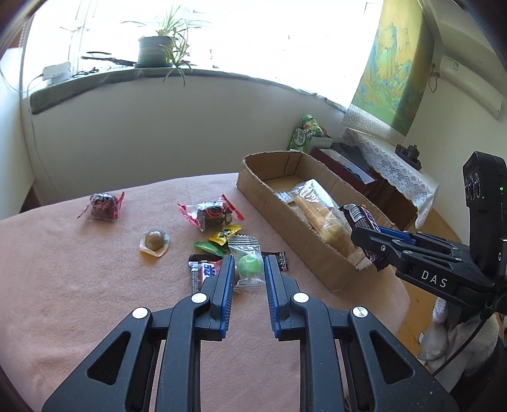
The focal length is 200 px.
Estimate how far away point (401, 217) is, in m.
1.127
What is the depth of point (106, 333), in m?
0.128
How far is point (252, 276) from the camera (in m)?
0.108
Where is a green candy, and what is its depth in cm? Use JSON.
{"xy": [249, 265], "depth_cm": 11.0}
